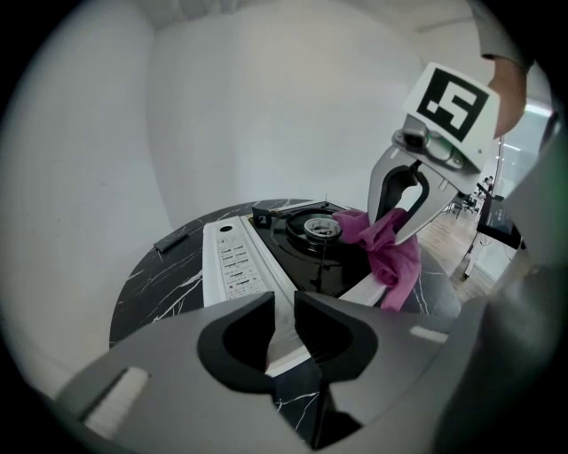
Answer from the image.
Could you work out the distance between pixel <368, 293> and pixel <204, 254>? Answer in metres. Leave out the unit.
Answer: 0.21
How far does pixel <295, 268> lie from the point of view of this shot? Answer in metres. Leave out the unit.
Answer: 0.15
Estimate depth: pixel <215, 262>. Answer in metres. Leave out the unit.
Answer: 0.16
Find the distance between pixel <368, 293> and the camera. Answer in metres. Leave out the unit.
Answer: 0.11
is pixel <248, 159> closer than 2 meters to the camera
Answer: Yes
I'm trying to figure out if pixel <204, 254> or pixel <353, 182> is closer to the camera. Which?
Answer: pixel <204, 254>
the depth at pixel <291, 326>? Answer in metres. Leave out the unit.
Answer: 0.10
